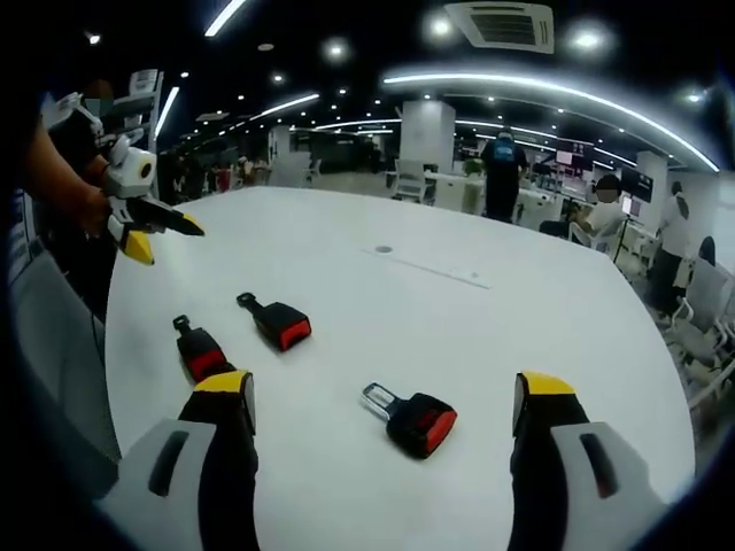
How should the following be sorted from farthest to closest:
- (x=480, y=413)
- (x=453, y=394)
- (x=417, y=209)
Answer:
1. (x=417, y=209)
2. (x=453, y=394)
3. (x=480, y=413)

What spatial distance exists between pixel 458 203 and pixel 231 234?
2754 millimetres

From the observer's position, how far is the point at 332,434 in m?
0.186

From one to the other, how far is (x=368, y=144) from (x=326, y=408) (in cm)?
655.4

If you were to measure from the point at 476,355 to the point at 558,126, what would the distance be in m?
6.359

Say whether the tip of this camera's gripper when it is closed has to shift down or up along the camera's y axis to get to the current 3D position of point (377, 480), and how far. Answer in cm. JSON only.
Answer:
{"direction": "down", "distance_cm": 11.2}

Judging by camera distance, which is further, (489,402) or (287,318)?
(287,318)

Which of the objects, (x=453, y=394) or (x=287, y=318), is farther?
(x=287, y=318)

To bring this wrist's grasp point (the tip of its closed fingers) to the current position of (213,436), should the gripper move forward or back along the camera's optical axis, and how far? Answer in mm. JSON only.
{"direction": "back", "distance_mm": 75}

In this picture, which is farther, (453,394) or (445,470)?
(453,394)

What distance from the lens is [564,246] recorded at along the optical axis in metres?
0.787

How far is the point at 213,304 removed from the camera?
13.95 inches

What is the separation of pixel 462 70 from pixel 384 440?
496.0cm

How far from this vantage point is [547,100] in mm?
2955

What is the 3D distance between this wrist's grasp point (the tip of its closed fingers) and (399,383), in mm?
139

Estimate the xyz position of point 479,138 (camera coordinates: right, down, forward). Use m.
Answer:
(2.606, -3.321, 5.008)

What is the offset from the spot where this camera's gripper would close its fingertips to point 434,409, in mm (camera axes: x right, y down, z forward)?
(49, 60, 60)

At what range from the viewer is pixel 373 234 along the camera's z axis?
711 millimetres

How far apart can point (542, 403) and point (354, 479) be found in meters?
0.166

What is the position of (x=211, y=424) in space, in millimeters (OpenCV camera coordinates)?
(-55, 52, 56)

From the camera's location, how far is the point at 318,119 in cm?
571.1

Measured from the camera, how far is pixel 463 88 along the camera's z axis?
12.271ft

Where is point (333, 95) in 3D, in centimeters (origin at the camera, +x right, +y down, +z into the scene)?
(-103.0, -437.8, 484.7)

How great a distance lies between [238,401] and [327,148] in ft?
22.712

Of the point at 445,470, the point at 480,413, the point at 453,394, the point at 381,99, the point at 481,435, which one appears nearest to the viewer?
the point at 445,470

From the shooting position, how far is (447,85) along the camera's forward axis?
12.404 feet

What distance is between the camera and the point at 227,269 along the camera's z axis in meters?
0.475
